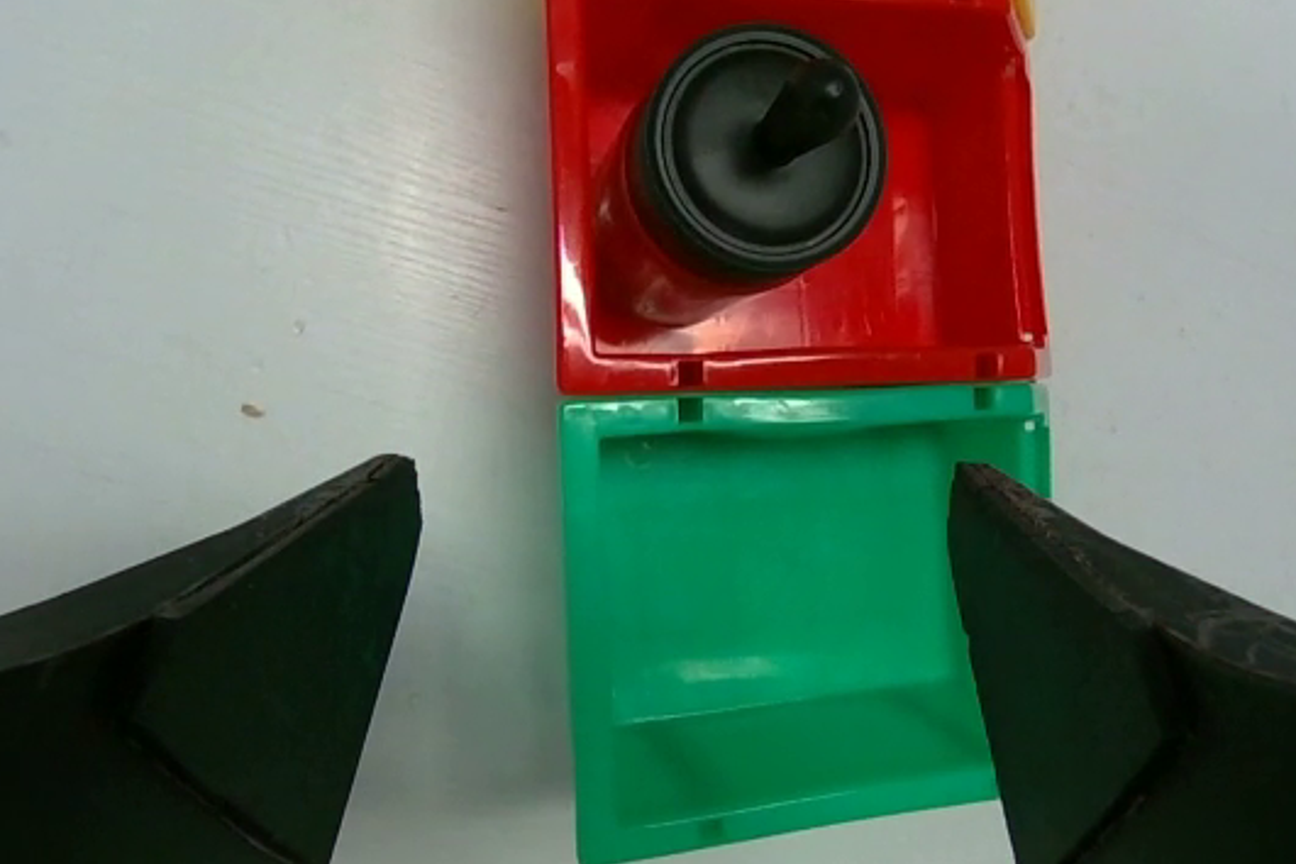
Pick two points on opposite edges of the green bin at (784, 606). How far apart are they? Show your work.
Real span ≈ 11.8 cm
Opposite edges: (802, 394), (819, 825)
Span in pixels = √((819 - 802)² + (825 - 394)²) = 431 px
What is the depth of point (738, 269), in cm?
23.0
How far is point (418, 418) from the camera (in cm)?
31.1
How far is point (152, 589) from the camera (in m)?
0.091
